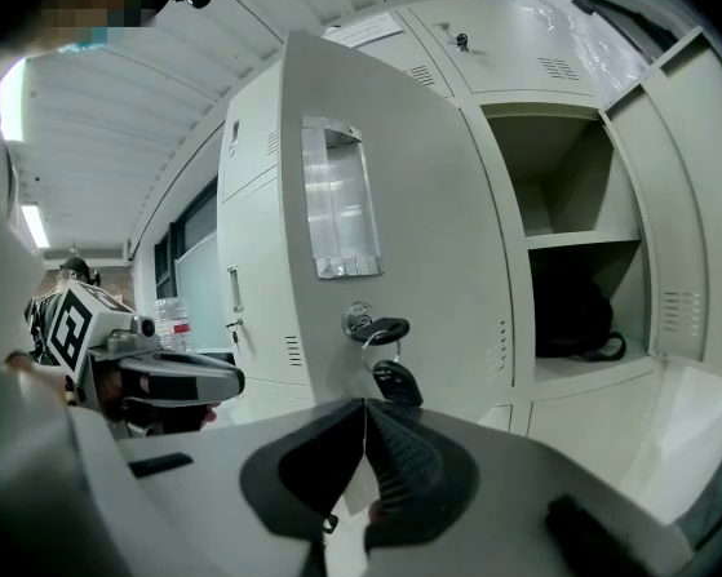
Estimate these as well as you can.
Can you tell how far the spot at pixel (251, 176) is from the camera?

roughly 0.391 metres

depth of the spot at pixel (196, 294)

roughly 1.958 metres

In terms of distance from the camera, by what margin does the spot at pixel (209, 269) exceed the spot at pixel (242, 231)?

roughly 1.426 metres

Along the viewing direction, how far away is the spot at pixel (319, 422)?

roughly 0.072 metres

